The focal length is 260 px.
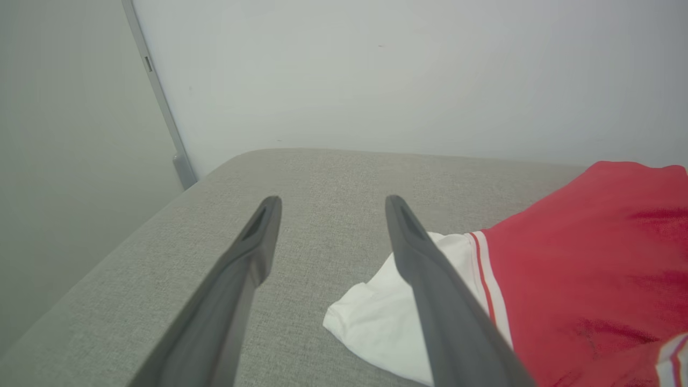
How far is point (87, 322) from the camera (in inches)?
9.10

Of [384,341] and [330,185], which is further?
[330,185]

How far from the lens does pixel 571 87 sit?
509 millimetres

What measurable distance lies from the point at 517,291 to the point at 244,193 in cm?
34.2

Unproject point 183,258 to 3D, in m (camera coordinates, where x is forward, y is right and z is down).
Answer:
(0.284, -0.171, 0.079)

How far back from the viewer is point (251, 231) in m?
0.086

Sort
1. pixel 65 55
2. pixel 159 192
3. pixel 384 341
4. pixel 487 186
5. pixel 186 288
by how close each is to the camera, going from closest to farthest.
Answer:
pixel 384 341 → pixel 186 288 → pixel 487 186 → pixel 65 55 → pixel 159 192

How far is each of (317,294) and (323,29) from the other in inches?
21.72

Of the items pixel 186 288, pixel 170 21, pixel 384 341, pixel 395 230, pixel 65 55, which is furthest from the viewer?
pixel 170 21

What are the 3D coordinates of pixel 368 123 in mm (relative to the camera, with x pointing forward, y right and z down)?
(657, 71, -158)

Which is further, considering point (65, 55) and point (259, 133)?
point (259, 133)

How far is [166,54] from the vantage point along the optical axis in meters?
0.682

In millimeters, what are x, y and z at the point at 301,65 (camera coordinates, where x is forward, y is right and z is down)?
(620, -92, -288)

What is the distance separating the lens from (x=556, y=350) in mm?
175

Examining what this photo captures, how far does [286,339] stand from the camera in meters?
0.205

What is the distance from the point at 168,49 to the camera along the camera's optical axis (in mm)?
674

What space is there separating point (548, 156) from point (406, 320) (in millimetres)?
605

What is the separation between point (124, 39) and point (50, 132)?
28.1cm

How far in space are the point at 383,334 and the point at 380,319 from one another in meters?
0.011

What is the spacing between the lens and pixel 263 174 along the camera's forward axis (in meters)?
0.431

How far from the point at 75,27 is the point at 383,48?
0.648 meters

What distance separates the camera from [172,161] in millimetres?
810

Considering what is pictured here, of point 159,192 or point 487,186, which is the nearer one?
point 487,186
